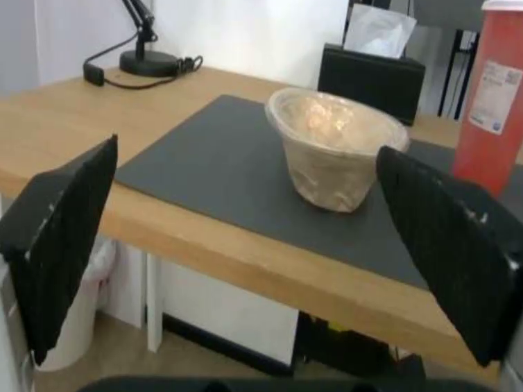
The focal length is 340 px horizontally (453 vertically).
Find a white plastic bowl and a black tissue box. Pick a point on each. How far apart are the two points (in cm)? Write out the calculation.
White plastic bowl: pixel (335, 134), depth ≈ 43.7 cm
Black tissue box: pixel (381, 82), depth ≈ 67.8 cm
Gap across the image ≈ 20.0 cm
Depth gap = 67.8 - 43.7 = 24.1 cm
Distance = √(gap across the image² + depth gap²) = √(20.0² + 24.1²) = 31.3 cm
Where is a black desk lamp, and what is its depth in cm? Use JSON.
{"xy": [150, 64], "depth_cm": 76.6}
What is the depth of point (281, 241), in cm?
30.9
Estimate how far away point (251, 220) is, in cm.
33.1
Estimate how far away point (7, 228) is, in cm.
8.3
